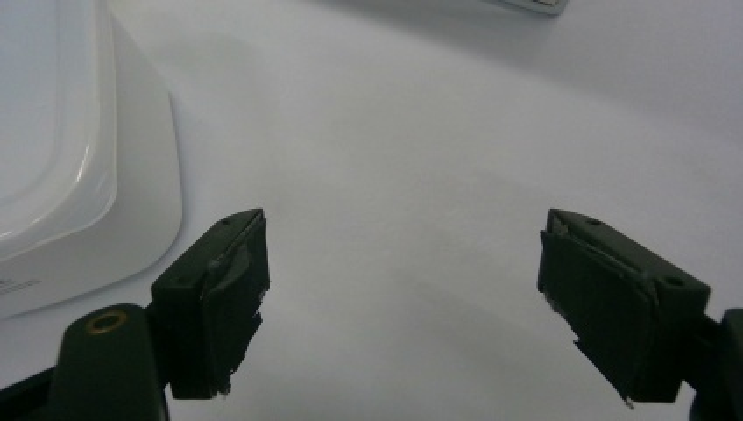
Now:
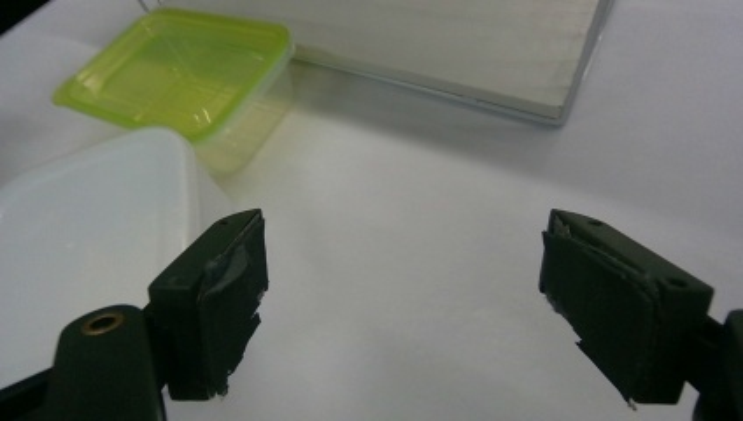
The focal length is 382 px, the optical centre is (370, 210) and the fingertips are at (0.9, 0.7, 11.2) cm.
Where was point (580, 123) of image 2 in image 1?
[578, 14]
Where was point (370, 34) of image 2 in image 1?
out of view
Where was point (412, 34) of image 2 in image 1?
out of view
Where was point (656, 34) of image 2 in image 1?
out of view
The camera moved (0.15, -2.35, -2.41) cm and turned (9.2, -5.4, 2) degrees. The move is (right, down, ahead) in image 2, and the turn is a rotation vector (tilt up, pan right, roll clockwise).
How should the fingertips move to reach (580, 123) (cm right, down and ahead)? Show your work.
In image 1: (578, 14)
Lens distortion: small
Without the rotation = (578, 14) rotated by (-9.2, 5.4, -2) degrees = (605, 70)
Disparity in y = 70 - 123 = -53 px
Pixels from centre = 70 - 210 = -140 px
Depth = (focal length * move down - pixels from centre * move ahead) / disparity = (382 * (-2.35) - (-140) * (-2.41)) / (-53) = (-897.7 - 337.4) / (-53) = -1235.1 / (-53) = 23.3 cm
Right of the camera = (x - centre x) * depth / focal length = (580 - 370) * 23.3 / 382 = 12.8 cm
Down from the camera = (y - centre y) * depth / focal length = (123 - 210) * 23.3 / 382 = -5.3 cm
From the fingertips = (right, down, depth) - fingertips = (12.8, -5.3, 23.3) - (0.9, 0.7, 11.2) = (11.9, -6.0, 12.1) cm
Would closing now pinch that exact spot? no
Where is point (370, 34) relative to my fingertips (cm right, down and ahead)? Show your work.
In image 1: out of view, so can't triangulate
Estimated depth ≈ 29.1 cm
Right of the camera = (x - centre x) * depth / focal length = (370 - 370) * 29.1 / 382 = 0.0 cm
Down from the camera = (y - centre y) * depth / focal length = (34 - 210) * 29.1 / 382 = -13.4 cm
From the fingertips = (right, down, depth) - fingertips = (0.0, -13.4, 29.1) - (0.9, 0.7, 11.2) = (-0.9, -14.1, 17.9) cm
Would closing now pinch that exact spot? no
